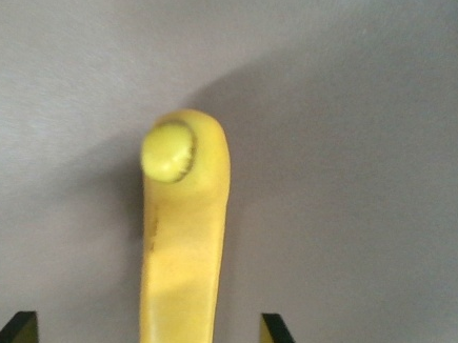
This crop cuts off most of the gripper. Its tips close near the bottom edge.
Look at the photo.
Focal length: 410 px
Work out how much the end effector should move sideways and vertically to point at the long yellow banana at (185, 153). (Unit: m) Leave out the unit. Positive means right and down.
(0.014, -0.075)
